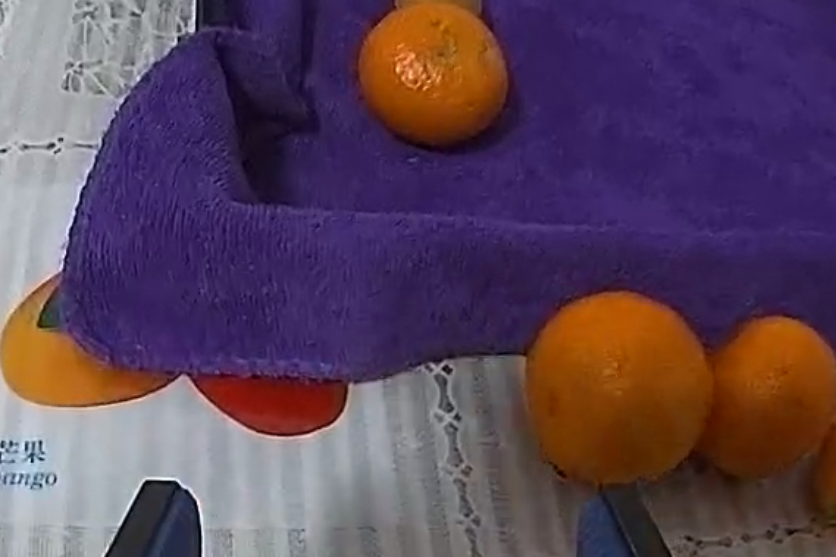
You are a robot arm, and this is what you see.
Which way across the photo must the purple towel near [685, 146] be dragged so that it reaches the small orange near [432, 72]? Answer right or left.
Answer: Left
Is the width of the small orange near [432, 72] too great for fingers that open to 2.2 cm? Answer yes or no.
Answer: Yes
